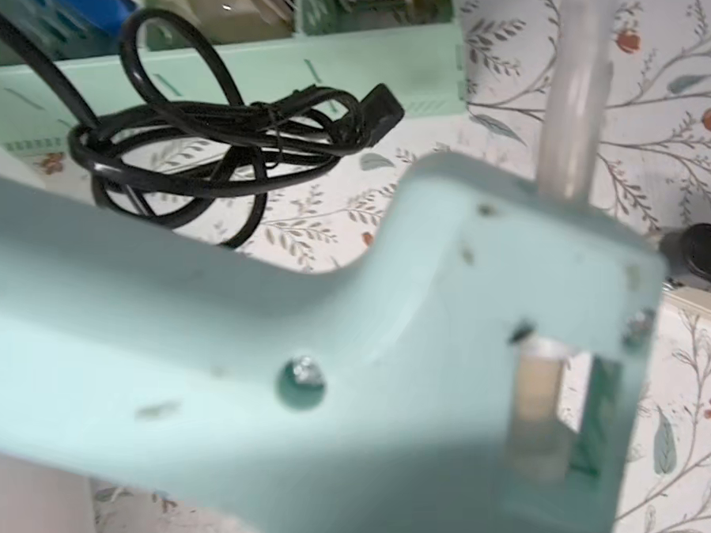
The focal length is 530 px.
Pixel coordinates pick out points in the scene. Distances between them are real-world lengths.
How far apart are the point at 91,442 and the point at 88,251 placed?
19 mm

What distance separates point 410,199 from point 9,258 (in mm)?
40

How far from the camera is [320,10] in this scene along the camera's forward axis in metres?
0.32

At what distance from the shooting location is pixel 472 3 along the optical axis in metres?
0.36

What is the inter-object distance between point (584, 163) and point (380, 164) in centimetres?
29.9

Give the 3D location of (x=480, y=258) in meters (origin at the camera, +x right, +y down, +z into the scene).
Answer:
(0.013, -0.001, 0.054)

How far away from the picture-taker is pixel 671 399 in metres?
0.28

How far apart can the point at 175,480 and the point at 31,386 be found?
0.65 inches

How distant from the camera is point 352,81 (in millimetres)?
313

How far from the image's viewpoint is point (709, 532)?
0.27 m

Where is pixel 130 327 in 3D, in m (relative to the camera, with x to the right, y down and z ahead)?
(-0.022, 0.006, 0.060)

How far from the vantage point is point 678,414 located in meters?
0.28

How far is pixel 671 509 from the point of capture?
275 mm

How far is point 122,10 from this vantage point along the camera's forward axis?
0.39m

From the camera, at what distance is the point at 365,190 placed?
353mm

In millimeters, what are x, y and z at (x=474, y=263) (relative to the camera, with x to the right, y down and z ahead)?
(13, 0, 55)
